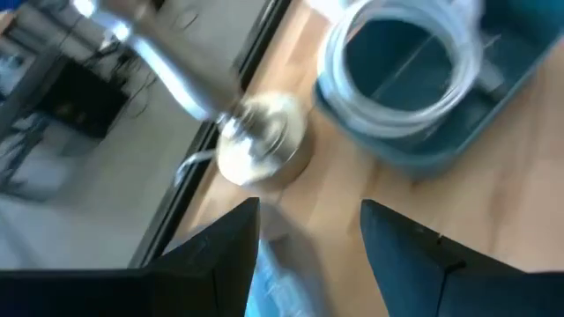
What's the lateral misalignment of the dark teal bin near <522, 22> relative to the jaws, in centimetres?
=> Right by 22 centimetres
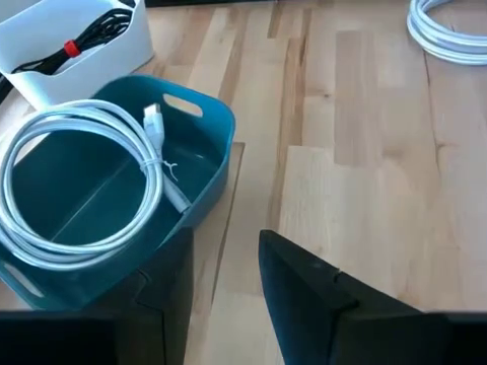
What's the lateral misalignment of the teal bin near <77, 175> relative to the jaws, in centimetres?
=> Left by 13 centimetres
